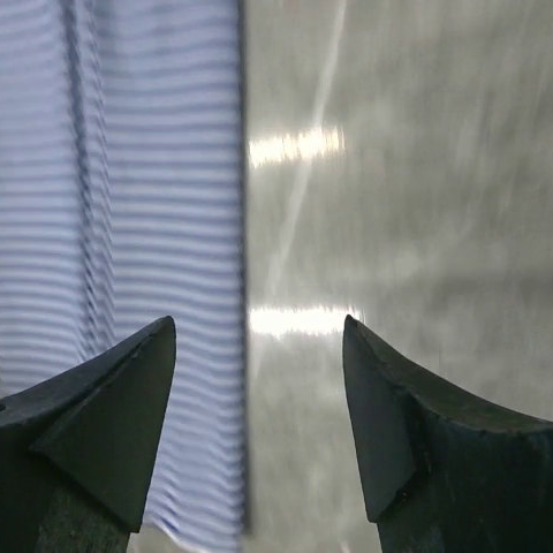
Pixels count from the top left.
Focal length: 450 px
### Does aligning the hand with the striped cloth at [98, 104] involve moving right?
no

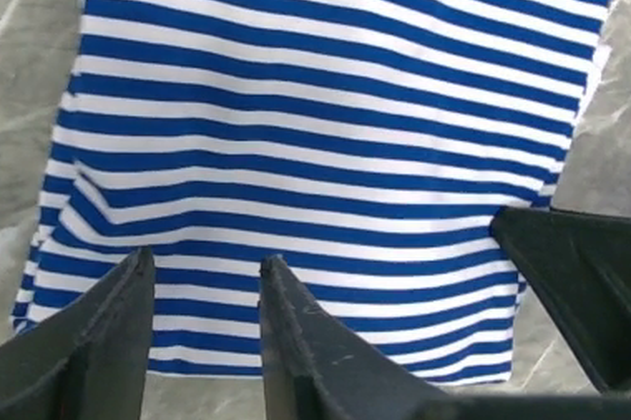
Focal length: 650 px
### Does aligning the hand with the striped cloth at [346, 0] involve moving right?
yes

